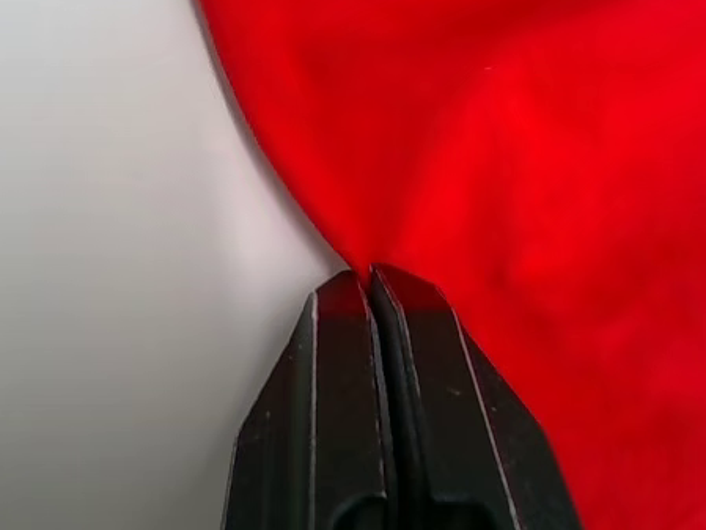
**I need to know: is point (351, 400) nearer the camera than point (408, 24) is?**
Yes.

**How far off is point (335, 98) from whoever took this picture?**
About 9.8 centimetres.

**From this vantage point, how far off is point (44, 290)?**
About 8.9 centimetres.

